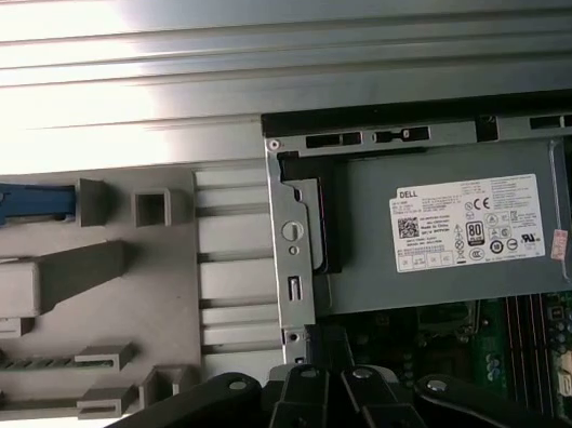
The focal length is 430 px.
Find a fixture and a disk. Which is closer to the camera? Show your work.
Fixture: pixel (111, 276), depth ≈ 34.3 cm
Disk: pixel (5, 203), depth ≈ 25.0 cm
Depths: 25.0 < 34.3
Closer to the camera: disk
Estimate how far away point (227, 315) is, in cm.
36.8
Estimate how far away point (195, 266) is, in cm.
36.6
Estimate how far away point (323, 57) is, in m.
0.378
